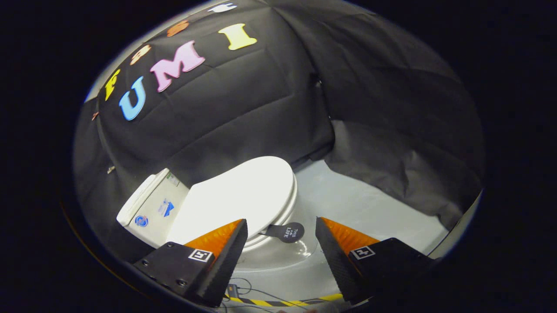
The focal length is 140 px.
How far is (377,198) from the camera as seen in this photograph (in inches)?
19.88

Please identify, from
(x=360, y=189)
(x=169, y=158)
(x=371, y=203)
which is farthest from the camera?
(x=169, y=158)

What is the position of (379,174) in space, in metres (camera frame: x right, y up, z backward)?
(0.501, -0.090, -0.596)

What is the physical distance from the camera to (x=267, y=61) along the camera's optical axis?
2.100ft

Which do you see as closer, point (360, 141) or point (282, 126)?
point (360, 141)

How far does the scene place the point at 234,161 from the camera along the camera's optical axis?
95.2 cm

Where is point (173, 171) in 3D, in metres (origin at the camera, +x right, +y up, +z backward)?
(-0.879, -0.116, -0.867)

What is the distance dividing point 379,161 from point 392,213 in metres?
0.353

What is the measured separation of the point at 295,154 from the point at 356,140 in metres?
0.459

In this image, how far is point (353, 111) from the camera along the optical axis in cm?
65.8

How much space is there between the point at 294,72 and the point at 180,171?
1.153m

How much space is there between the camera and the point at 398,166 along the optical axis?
20.37 inches

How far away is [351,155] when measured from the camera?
808 mm

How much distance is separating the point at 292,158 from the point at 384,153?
649 millimetres

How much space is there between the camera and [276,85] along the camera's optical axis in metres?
0.739

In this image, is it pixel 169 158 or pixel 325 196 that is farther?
pixel 169 158

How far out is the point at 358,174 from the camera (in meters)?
0.713

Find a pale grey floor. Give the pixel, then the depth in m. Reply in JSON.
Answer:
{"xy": [370, 208], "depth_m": 0.479}
